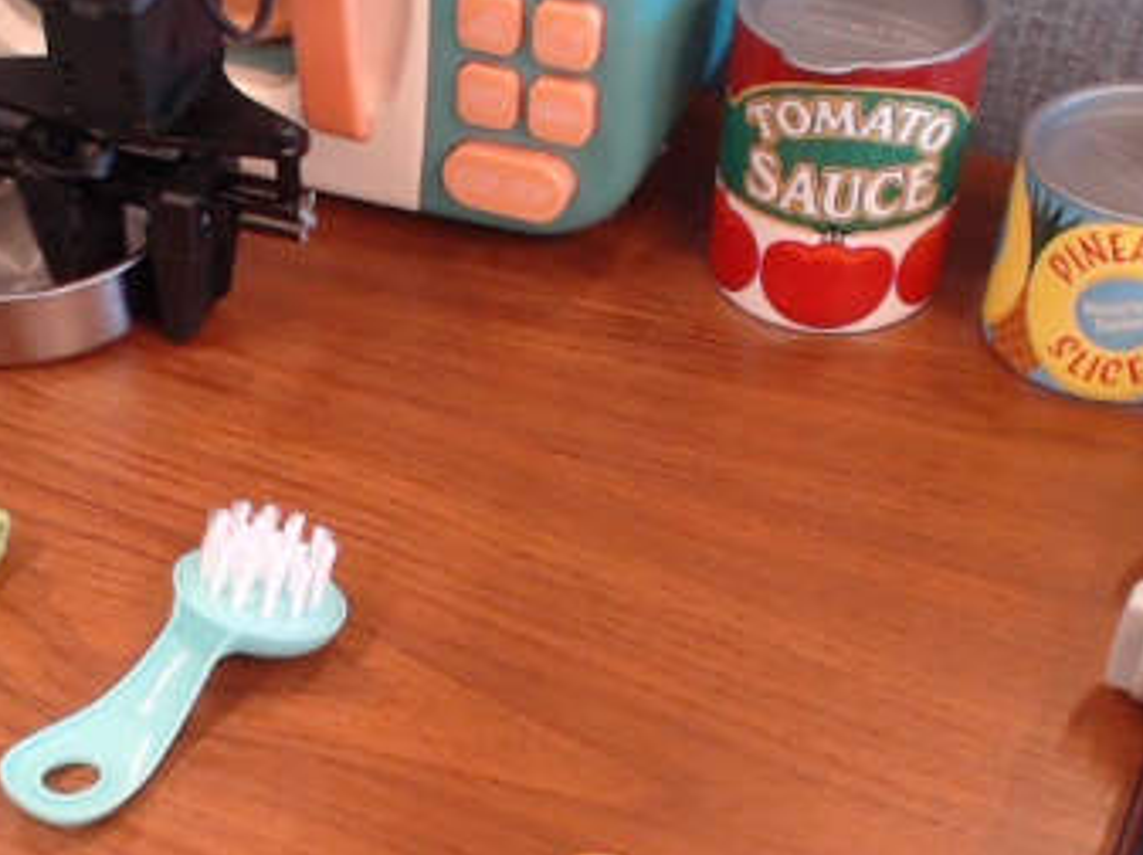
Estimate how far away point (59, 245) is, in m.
0.549
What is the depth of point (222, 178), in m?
0.530
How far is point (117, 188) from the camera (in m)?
0.540
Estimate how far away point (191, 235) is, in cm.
52.9
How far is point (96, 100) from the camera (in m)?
0.515
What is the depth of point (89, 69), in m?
0.509
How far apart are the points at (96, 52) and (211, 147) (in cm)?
3.6
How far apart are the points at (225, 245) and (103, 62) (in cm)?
6.8
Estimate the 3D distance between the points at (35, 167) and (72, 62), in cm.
3.5
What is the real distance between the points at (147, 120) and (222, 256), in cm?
5.5
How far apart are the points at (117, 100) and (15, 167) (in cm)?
4.0
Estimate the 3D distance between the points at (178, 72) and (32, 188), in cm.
5.0
